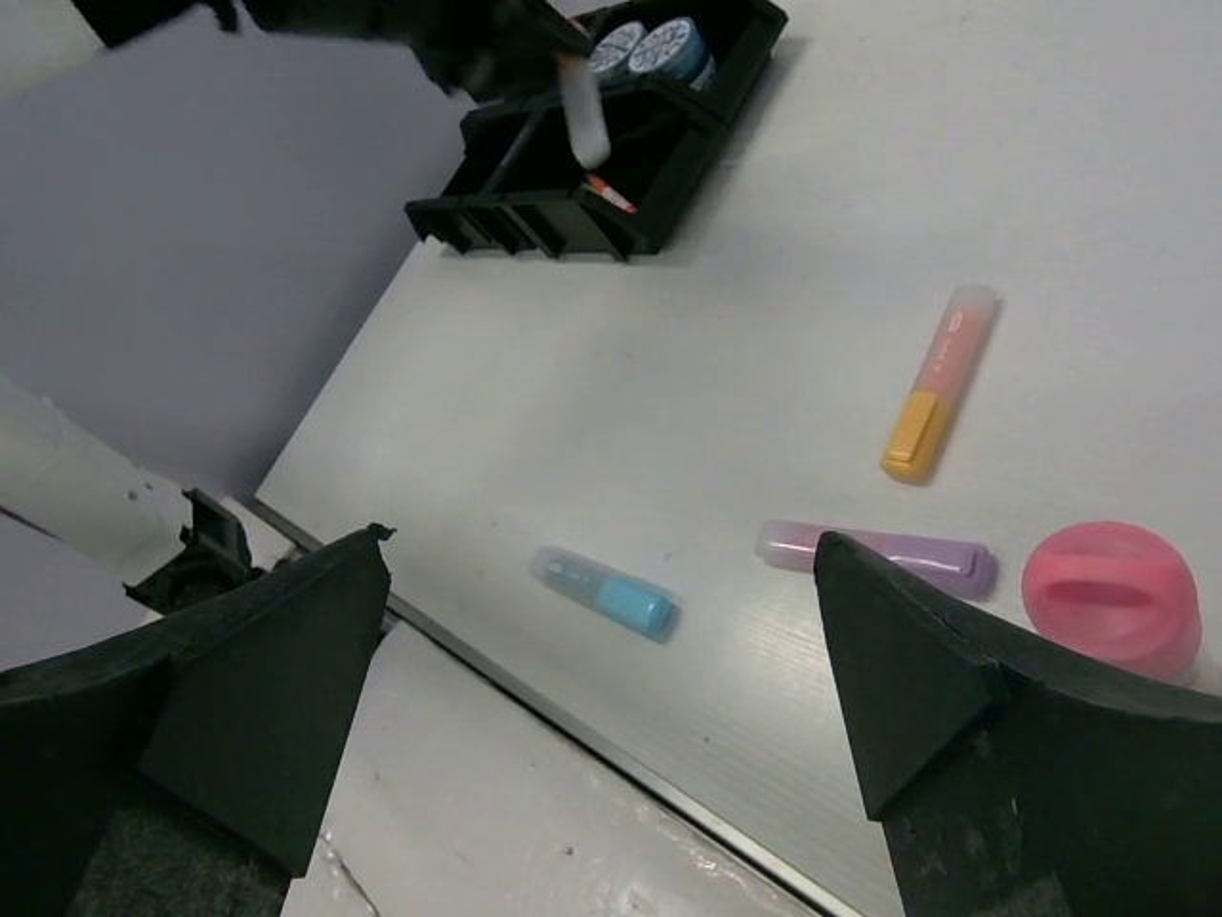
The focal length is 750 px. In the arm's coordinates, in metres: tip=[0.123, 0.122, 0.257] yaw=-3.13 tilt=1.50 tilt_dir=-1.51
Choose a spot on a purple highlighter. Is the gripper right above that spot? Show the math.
Purple highlighter: pixel (961, 568)
Going straight down, the gripper lands at: (950, 775)
Offset right in the picture ≈ 0.028 m
Offset up in the picture ≈ 0.083 m
Picture right, in the arm's axes = (cos(yaw), sin(yaw)) = (cos(-3.13), sin(-3.13)) = (-1.000, -0.012)
Picture up, in the arm's axes = (-sin(yaw), cos(yaw)) = (0.012, -1.000)
Move = offset right × picture right + offset up × picture up = 0.028 × (-1.000, -0.012) + 0.083 × (0.012, -1.000) = (-0.027, -0.083) m
New position = tip + move = (0.123, 0.122) + (-0.027, -0.083) = (0.096, 0.039) m
Length of the move = √((-0.027)² + (-0.083)²) = 0.087 m
Lined up (within 0.02 m)? 0.087 ≥ 0.02, so no
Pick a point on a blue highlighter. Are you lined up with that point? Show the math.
Blue highlighter: pixel (625, 600)
Going straight down, the gripper lands at: (950, 775)
Offset right in the picture ≈ -0.154 m
Offset up in the picture ≈ 0.111 m
Picture right, in the arm's axes = (cos(yaw), sin(yaw)) = (cos(-3.13), sin(-3.13)) = (-1.000, -0.012)
Picture up, in the arm's axes = (-sin(yaw), cos(yaw)) = (0.012, -1.000)
Move = offset right × picture right + offset up × picture up = -0.154 × (-1.000, -0.012) + 0.111 × (0.012, -1.000) = (0.155, -0.109) m
New position = tip + move = (0.123, 0.122) + (0.155, -0.109) = (0.278, 0.013) m
Length of the move = √(0.155² + (-0.109)²) = 0.189 m
Lined up (within 0.02 m)? 0.189 ≥ 0.02, so no
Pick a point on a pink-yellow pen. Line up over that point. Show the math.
Pink-yellow pen: pixel (940, 386)
Going straight down, the gripper lands at: (950, 775)
Offset right in the picture ≈ 0.042 m
Offset up in the picture ≈ 0.184 m
Picture right, in the arm's axes = (cos(yaw), sin(yaw)) = (cos(-3.13), sin(-3.13)) = (-1.000, -0.012)
Picture up, in the arm's axes = (-sin(yaw), cos(yaw)) = (0.012, -1.000)
Move = offset right × picture right + offset up × picture up = 0.042 × (-1.000, -0.012) + 0.184 × (0.012, -1.000) = (-0.040, -0.185) m
New position = tip + move = (0.123, 0.122) + (-0.040, -0.185) = (0.083, -0.063) m
Length of the move = √((-0.040)² + (-0.185)²) = 0.189 m
Already lined up (within 0.02 m)? 0.189 ≥ 0.02, so no
